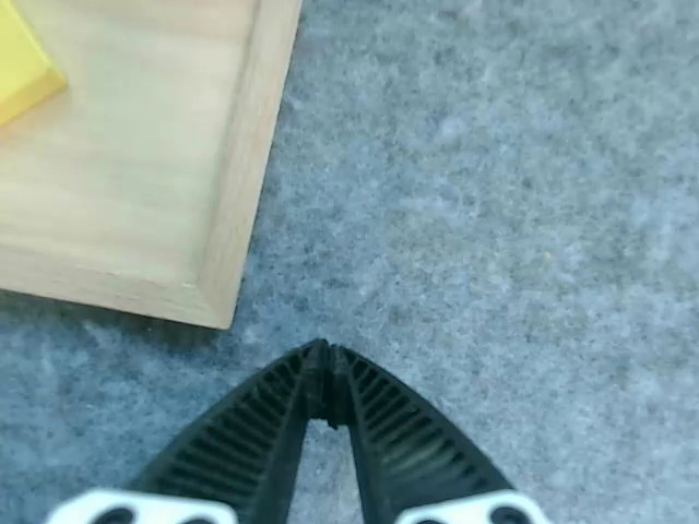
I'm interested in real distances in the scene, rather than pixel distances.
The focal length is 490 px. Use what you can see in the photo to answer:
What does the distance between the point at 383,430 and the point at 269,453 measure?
0.021 meters

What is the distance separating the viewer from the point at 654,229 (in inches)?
5.64

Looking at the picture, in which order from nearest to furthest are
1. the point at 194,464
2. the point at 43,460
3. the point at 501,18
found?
the point at 194,464, the point at 43,460, the point at 501,18

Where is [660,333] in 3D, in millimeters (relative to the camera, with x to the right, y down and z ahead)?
(83, 20, 139)

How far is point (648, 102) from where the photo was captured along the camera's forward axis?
15.0cm

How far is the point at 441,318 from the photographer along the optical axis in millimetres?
138

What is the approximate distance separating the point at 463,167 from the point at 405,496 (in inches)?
3.78

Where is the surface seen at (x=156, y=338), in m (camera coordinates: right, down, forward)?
(-0.056, 0.021, 0.134)

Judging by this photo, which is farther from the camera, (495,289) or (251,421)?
(495,289)

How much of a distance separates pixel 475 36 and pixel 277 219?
8.3 centimetres

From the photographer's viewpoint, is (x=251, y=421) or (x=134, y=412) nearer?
(x=251, y=421)

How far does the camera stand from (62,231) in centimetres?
13.6

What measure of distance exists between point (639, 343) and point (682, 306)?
1.7 centimetres

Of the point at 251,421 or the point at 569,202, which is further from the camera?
the point at 569,202

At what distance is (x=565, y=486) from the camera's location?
13.2 cm

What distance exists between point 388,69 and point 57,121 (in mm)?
96

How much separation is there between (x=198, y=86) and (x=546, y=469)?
5.69 inches

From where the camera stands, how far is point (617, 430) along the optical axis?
0.135 m

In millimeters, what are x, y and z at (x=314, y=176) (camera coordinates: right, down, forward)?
(-14, -25, 142)

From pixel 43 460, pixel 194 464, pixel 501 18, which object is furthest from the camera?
pixel 501 18

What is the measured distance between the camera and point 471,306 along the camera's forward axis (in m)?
0.139

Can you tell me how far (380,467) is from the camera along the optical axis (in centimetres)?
8.3

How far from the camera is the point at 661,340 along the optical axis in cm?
13.9
